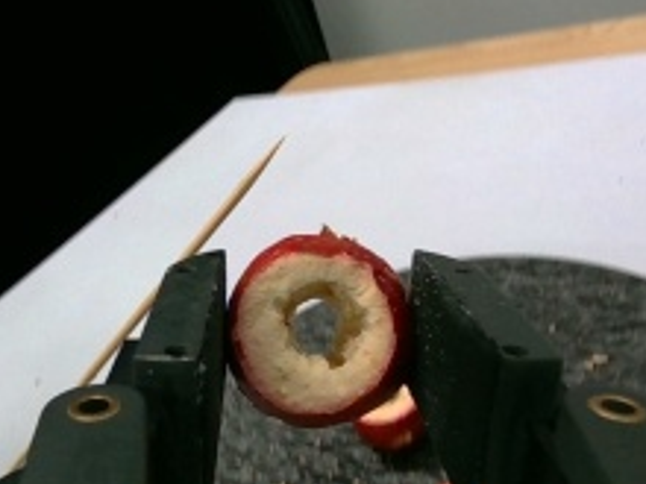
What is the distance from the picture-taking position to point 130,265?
0.437m

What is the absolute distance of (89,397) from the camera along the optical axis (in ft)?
0.226

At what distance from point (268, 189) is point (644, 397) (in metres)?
0.376

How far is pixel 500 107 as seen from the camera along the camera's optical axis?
388 millimetres

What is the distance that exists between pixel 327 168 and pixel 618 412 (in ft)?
1.175

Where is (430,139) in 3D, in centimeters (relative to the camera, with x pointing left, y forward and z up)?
(-6.4, 39.5, 6.2)

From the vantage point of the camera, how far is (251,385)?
0.316 ft

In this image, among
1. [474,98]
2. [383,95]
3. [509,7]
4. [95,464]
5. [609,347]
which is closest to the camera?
[95,464]

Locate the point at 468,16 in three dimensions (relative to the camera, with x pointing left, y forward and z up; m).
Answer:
(-0.331, 1.527, 0.521)

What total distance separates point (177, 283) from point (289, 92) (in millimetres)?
546

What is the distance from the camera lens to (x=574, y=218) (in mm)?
280

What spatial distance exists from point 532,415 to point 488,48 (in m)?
0.481

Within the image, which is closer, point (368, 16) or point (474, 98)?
point (474, 98)

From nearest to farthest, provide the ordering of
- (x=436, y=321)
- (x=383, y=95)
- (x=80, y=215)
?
1. (x=436, y=321)
2. (x=383, y=95)
3. (x=80, y=215)

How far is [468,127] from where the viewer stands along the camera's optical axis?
386 mm

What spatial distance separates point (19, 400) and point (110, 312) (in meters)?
0.075

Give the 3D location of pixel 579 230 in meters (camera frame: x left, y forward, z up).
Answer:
(-0.105, 0.273, 0.005)

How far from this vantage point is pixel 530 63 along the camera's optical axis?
0.450 m

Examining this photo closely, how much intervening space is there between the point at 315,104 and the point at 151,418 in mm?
482

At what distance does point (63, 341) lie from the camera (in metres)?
0.390

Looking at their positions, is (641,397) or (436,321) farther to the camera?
(436,321)

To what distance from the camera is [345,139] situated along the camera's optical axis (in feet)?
1.481

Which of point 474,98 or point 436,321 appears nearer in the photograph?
point 436,321
